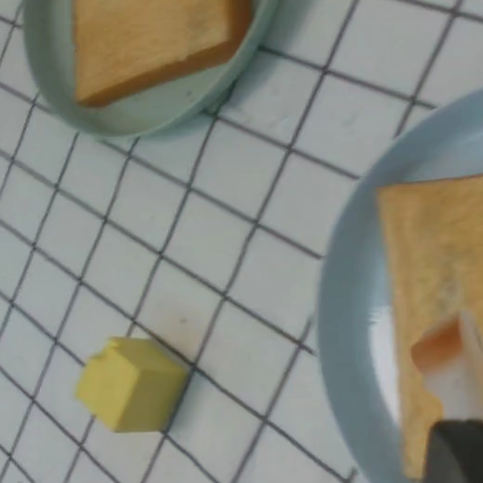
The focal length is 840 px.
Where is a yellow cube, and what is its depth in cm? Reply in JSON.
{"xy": [131, 382], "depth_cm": 40.5}
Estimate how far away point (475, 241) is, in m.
0.312
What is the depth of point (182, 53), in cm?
43.1
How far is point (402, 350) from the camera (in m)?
0.329
